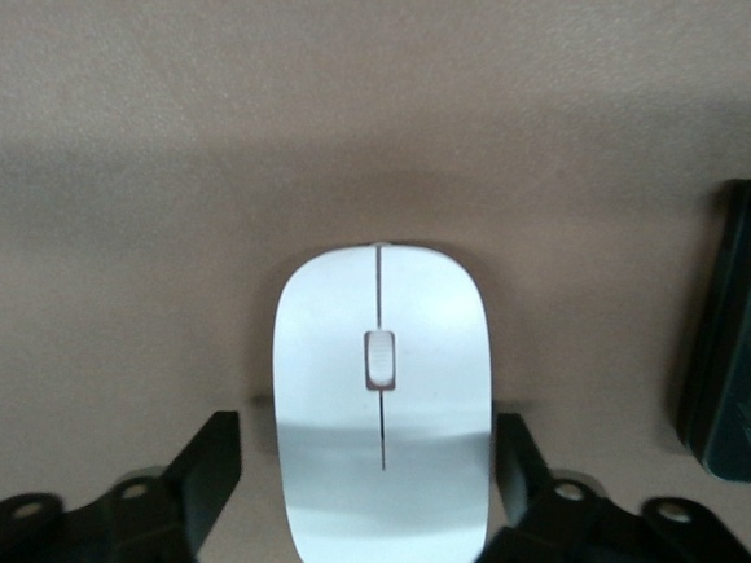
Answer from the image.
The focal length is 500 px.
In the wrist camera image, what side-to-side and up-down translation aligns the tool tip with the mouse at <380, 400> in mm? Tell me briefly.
It needs 6 mm right and 30 mm up.
